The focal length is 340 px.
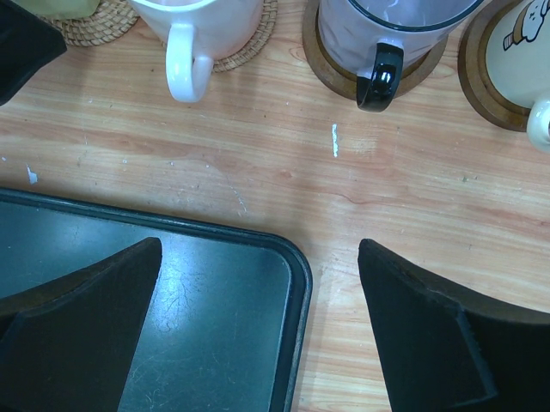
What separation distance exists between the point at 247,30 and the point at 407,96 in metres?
0.133

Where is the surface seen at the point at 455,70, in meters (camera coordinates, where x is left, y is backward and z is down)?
(-0.143, -0.260, -0.105)

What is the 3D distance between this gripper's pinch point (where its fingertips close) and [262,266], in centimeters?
12.6

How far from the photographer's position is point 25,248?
0.914 ft

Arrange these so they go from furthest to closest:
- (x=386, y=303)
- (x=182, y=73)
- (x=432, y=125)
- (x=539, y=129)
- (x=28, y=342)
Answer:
1. (x=432, y=125)
2. (x=539, y=129)
3. (x=182, y=73)
4. (x=386, y=303)
5. (x=28, y=342)

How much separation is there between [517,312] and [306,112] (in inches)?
8.64

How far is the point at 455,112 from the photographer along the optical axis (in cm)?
26.1

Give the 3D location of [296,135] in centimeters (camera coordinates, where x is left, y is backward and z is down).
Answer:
(-1.9, -26.7, -5.5)

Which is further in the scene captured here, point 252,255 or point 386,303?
point 252,255

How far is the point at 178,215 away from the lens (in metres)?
0.274

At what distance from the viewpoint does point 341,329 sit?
0.273 meters

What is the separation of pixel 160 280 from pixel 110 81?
16.8 cm

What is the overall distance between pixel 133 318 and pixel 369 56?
0.192 m

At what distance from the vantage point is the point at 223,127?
0.883 feet

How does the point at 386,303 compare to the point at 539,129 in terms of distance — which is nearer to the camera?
the point at 386,303

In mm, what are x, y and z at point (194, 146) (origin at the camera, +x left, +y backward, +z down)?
(63, -271, -47)

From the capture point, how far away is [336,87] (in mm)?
254

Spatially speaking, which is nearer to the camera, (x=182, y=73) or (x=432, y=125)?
(x=182, y=73)

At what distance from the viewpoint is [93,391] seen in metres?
0.095

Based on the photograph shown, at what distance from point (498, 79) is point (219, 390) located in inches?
12.88

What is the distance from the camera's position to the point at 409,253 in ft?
0.880

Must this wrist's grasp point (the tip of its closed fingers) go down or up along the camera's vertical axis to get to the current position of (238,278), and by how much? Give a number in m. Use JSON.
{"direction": "down", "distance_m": 0.041}

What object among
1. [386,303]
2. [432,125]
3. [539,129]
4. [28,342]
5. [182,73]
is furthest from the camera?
[432,125]

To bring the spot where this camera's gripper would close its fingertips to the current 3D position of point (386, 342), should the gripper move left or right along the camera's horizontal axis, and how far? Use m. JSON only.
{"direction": "right", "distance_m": 0.046}

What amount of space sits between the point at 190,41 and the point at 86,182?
16.0 centimetres

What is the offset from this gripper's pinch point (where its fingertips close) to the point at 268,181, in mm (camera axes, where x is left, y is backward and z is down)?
(-3, -121, -38)

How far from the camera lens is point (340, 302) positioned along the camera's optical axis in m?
0.272
